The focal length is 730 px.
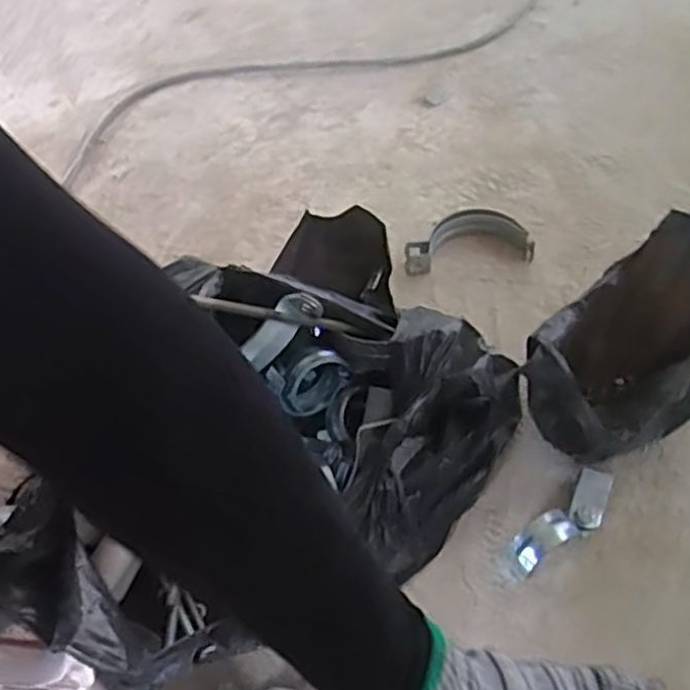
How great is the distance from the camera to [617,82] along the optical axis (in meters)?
0.89

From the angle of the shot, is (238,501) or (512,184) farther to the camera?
(512,184)

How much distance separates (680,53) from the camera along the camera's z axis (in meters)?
0.91

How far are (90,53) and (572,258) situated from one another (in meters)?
0.79

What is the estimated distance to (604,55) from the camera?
3.007 feet

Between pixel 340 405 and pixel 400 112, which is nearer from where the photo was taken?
pixel 340 405

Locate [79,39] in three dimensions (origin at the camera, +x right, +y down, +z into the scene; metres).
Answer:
(-0.398, -0.458, 1.135)

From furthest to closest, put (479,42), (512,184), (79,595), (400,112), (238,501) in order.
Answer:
(479,42) > (400,112) > (512,184) > (79,595) > (238,501)

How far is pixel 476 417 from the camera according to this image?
0.53 meters

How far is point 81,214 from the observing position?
26.5 centimetres

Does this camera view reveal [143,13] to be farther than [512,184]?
Yes

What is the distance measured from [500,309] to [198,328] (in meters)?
0.44

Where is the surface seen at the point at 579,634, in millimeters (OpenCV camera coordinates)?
(162, 200, 495)

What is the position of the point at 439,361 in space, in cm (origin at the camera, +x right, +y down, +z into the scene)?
(7.0, 1.3, 53.8)

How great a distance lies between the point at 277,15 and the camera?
3.433 feet

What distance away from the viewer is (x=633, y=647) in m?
0.48

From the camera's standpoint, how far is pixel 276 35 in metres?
1.02

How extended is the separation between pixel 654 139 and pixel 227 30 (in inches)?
24.83

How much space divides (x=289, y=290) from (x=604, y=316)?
245 millimetres

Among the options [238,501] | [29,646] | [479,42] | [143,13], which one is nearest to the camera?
[238,501]

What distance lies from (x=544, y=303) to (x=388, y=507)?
0.28 meters

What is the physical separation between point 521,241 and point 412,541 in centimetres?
34.6

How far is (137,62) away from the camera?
40.03 inches
